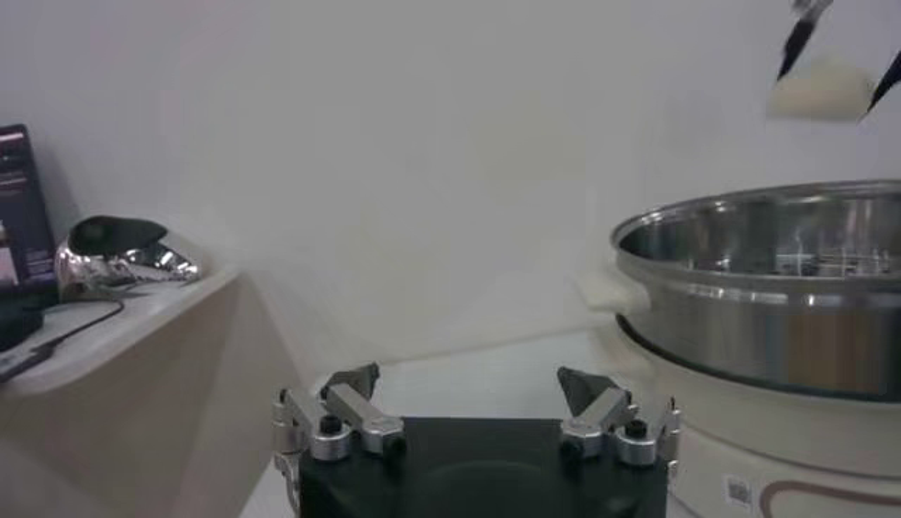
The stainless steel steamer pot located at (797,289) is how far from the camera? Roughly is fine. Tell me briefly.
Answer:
Its depth is about 10in.
